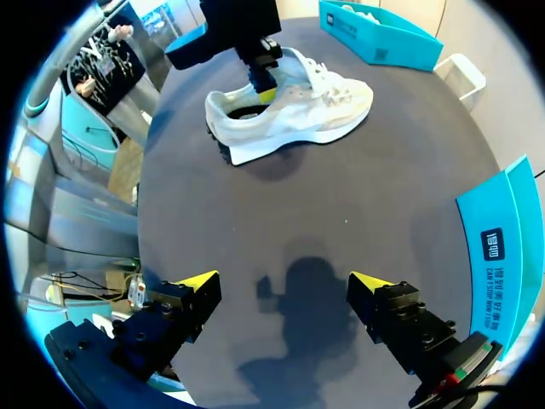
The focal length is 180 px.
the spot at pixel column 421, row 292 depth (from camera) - 8.0 inches
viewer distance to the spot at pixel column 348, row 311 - 8.6 inches
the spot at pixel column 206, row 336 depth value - 9.0 inches
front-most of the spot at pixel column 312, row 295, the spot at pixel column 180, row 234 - the spot at pixel column 312, row 295
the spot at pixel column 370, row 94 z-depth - 9.4 inches
